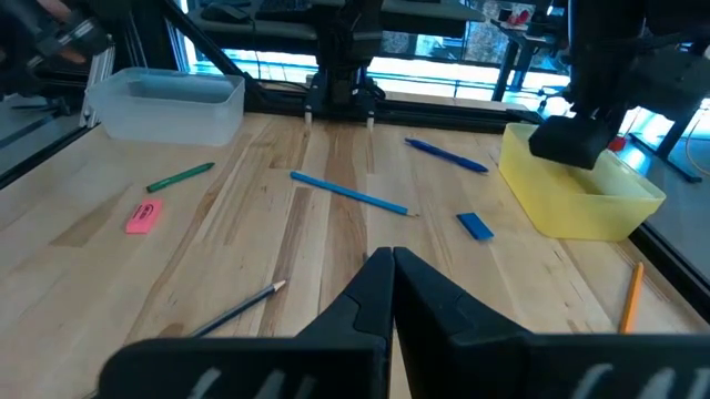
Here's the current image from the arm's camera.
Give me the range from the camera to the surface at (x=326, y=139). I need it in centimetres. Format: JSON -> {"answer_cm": 57.8}
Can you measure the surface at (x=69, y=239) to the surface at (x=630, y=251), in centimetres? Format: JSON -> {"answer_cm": 60.0}
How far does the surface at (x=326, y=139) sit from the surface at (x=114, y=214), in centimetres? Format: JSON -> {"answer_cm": 30.8}
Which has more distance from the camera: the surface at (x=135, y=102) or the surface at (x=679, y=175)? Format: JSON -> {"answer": "surface at (x=679, y=175)"}
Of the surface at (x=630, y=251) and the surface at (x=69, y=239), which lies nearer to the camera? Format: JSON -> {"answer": "surface at (x=69, y=239)"}
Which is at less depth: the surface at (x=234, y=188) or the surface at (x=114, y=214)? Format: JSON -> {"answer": "surface at (x=114, y=214)"}
